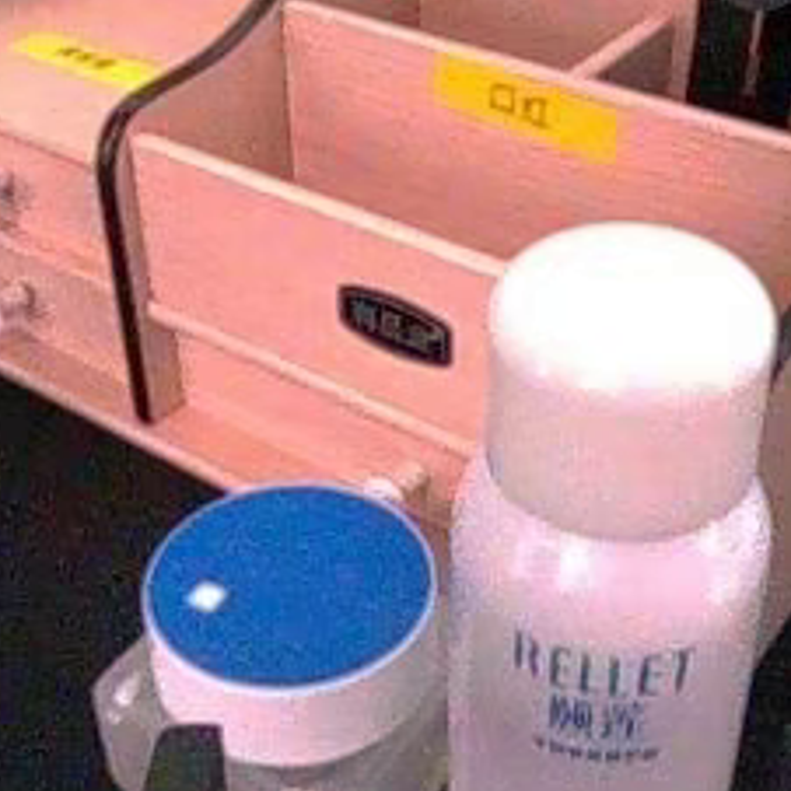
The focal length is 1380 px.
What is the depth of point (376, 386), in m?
0.313
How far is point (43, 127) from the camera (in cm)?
34.2
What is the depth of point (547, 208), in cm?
33.2
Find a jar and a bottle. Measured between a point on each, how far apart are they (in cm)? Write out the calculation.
Jar: at (285, 670), depth ~ 23.5 cm
Bottle: at (617, 649), depth ~ 17.4 cm
Offset in the image plane ~ 5.2 cm
Depth offset = 23.5 - 17.4 = 6.1 cm
Straight-line distance = sqrt(offset in the image plane**2 + depth offset**2) = sqrt(5.2**2 + 6.1**2) = 8.0 cm
